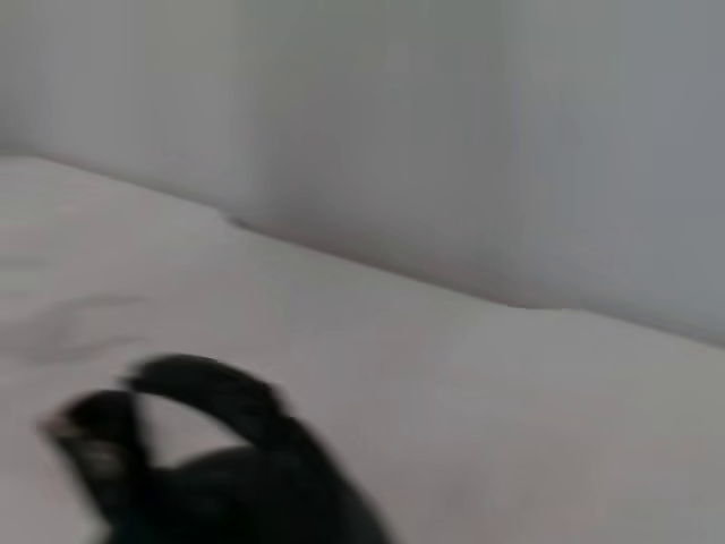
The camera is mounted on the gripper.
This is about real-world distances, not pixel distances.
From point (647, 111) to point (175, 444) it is 38.1 centimetres.
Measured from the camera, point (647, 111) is 46.5 centimetres away.
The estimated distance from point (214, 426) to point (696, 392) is 31.9 centimetres.
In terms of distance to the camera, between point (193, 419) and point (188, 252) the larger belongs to point (188, 252).
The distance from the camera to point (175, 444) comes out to 44.1 centimetres.
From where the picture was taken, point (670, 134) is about 46.5 centimetres away.
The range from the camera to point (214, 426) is 45.4 centimetres.
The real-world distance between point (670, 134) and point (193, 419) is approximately 37.2 centimetres.
